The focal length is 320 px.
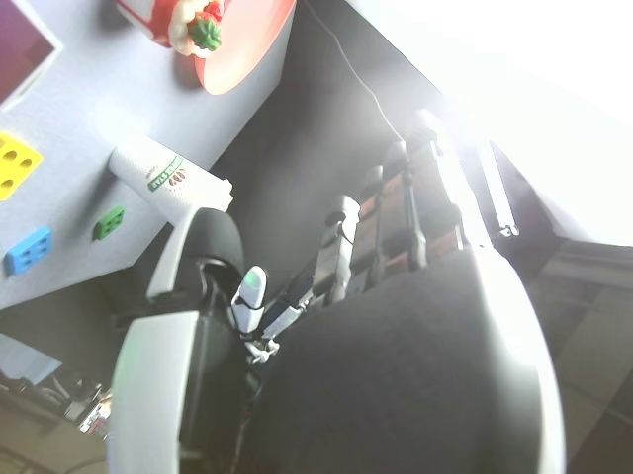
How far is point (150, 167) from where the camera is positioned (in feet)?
1.192

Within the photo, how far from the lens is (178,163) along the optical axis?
376 millimetres

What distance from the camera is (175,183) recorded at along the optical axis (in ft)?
1.206
